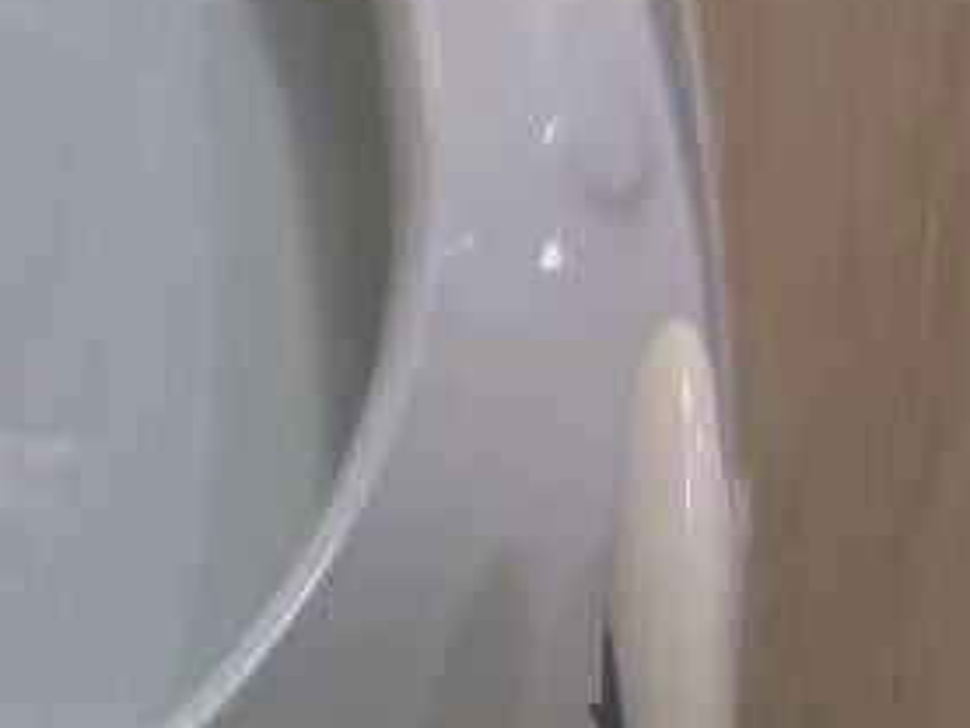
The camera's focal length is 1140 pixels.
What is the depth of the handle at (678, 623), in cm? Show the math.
Real span ≈ 2.0 cm
Opposite edges: (611, 623), (740, 623)
Apparent span = 740 − 611 = 129 px
Distance = focal length × real span ÷ apparent span = 1140 × 2.0 ÷ 129 = 17.7 cm
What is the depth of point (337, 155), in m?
0.256
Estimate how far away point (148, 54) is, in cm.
26.4
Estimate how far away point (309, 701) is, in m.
0.208
